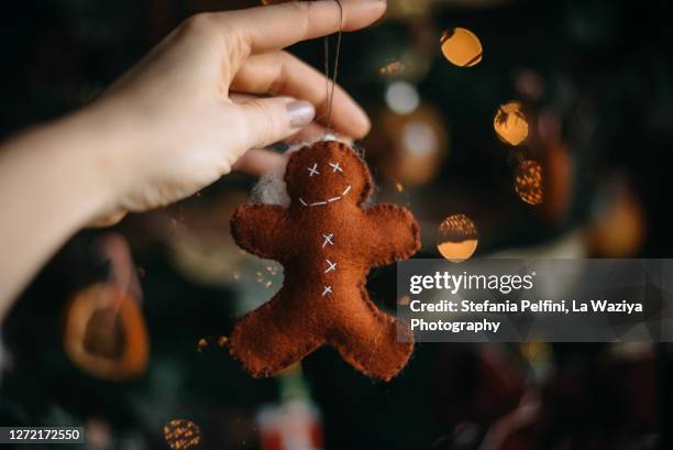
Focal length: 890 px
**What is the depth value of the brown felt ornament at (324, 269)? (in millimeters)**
About 374 mm

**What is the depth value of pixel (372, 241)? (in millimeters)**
About 375 mm

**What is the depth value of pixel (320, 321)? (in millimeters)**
About 378 mm

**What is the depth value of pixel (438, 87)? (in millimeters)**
About 474 mm

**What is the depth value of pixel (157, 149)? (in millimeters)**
About 361 mm

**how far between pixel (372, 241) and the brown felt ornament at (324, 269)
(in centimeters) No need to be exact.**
About 2 cm

